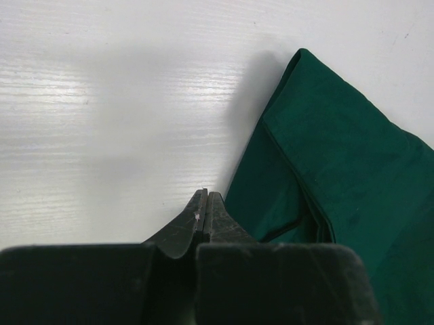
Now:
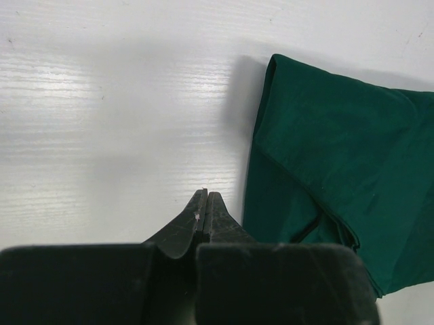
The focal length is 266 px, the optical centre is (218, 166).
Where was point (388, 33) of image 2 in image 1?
[373, 34]
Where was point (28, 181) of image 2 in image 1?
[13, 187]
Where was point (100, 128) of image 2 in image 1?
[85, 133]
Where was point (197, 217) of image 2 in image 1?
on the gripper
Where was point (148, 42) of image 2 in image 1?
[131, 47]
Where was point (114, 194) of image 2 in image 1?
[101, 198]
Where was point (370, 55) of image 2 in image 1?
[357, 57]
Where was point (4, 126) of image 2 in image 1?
out of view
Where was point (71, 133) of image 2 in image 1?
[56, 137]
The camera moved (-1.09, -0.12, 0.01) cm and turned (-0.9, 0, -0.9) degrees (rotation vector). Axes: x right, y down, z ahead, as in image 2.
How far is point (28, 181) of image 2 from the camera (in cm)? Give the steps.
Match in image 1: (13, 187)
Lens distortion: small
Without the rotation = (13, 187) rotated by (0.9, 0, 0.9) degrees = (13, 180)
Parallax in x = 13 - 28 = -15 px
Pixels from centre = 13 - 218 = -205 px
Depth = (focal length * move right - pixels from centre * move ahead) / parallax = (266 * (-1.09) - (-205) * 0.01) / (-15) = (-289.94 - (-2.05)) / (-15) = -287.89 / (-15) = 19.2 cm
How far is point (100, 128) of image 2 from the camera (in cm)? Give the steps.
Match in image 1: (85, 133)
Lens distortion: small
Without the rotation = (85, 133) rotated by (0.9, 0, 0.9) degrees = (85, 127)
Parallax in x = 85 - 100 = -15 px
Pixels from centre = 85 - 218 = -133 px
Depth = (focal length * move right - pixels from centre * move ahead) / parallax = (266 * (-1.09) - (-133) * 0.01) / (-15) = (-289.94 - (-1.33)) / (-15) = -288.61 / (-15) = 19.2 cm
